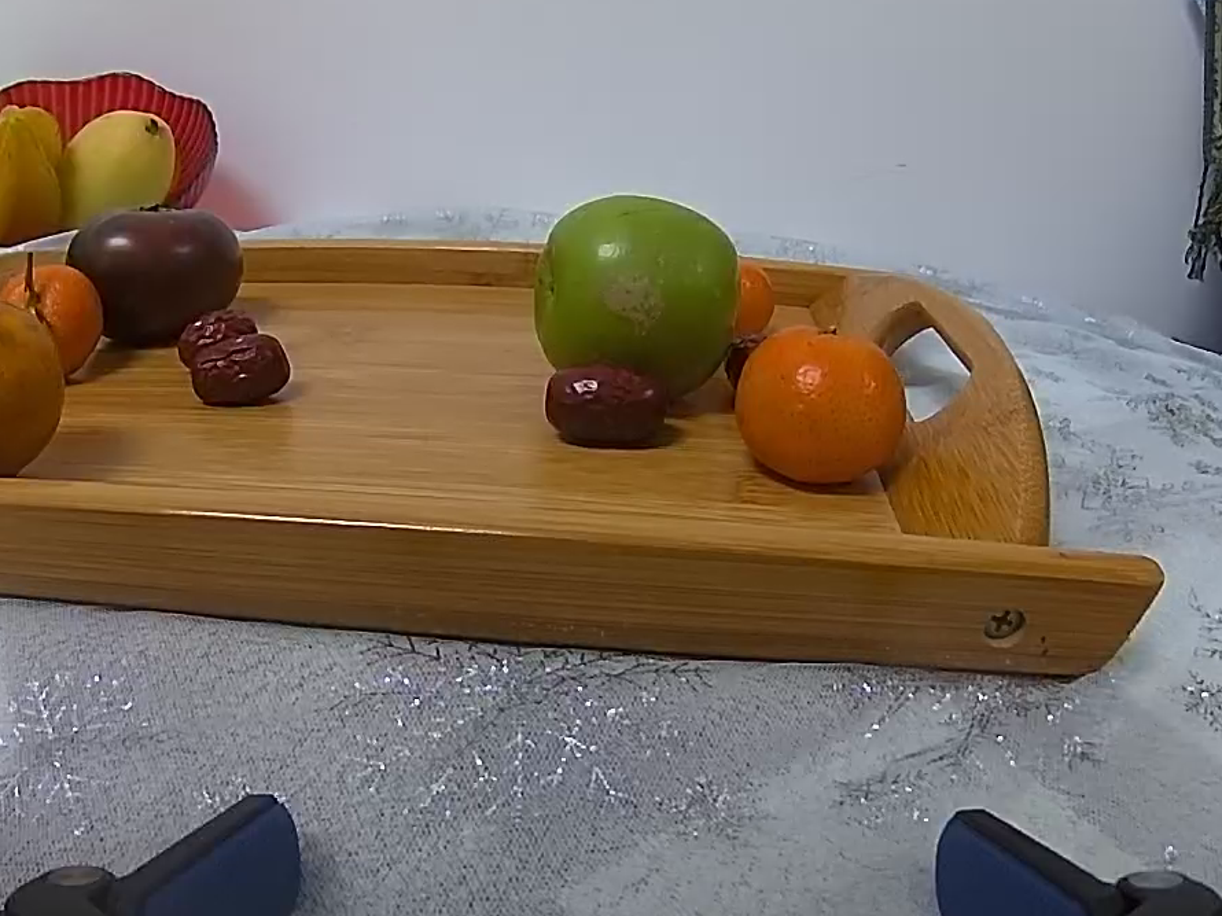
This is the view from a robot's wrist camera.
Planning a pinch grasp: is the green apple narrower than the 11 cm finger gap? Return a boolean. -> true
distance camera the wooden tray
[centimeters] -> 18 cm
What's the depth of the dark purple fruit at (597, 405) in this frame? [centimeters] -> 25 cm
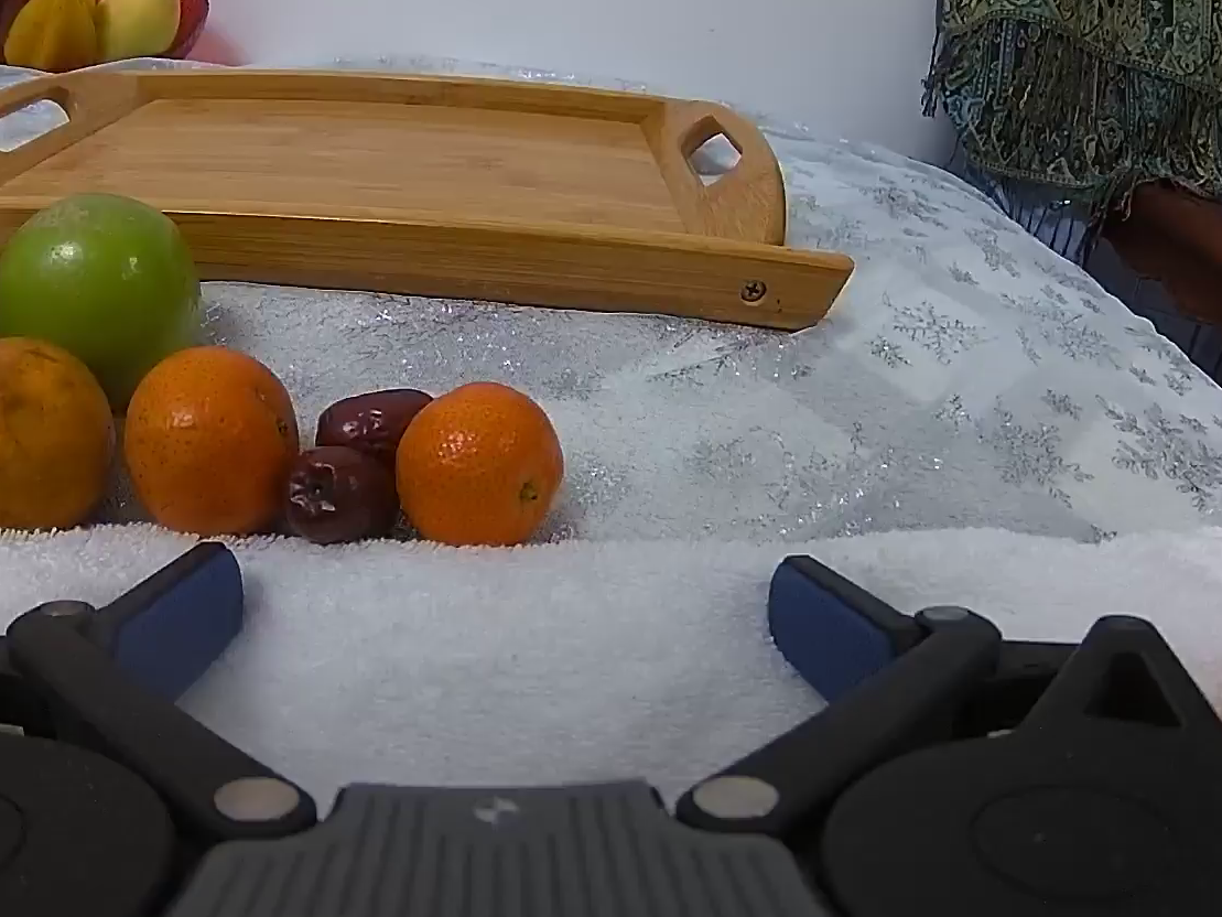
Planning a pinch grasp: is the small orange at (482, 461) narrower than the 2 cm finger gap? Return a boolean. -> false
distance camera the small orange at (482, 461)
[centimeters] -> 16 cm
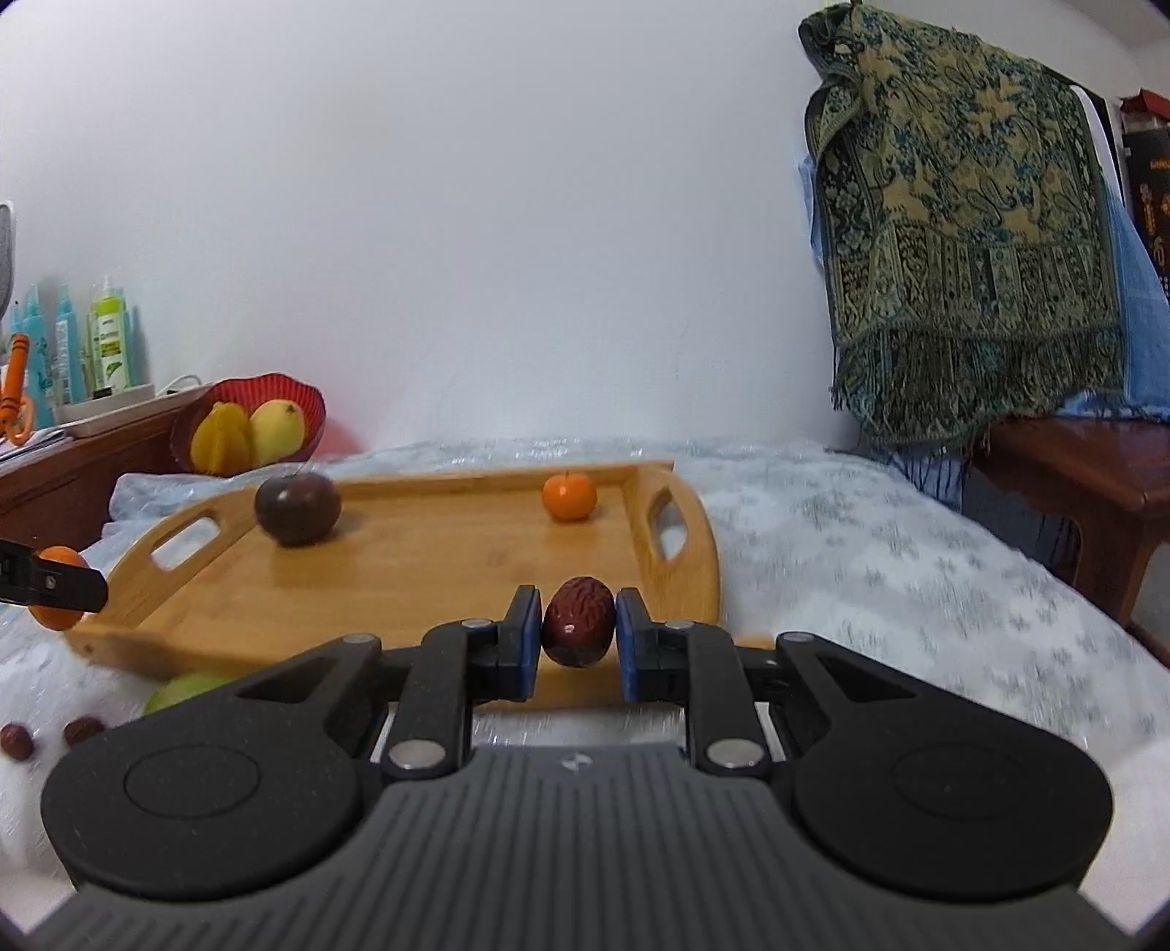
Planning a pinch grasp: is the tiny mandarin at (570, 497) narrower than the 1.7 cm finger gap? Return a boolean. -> false
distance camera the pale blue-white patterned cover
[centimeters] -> 32 cm
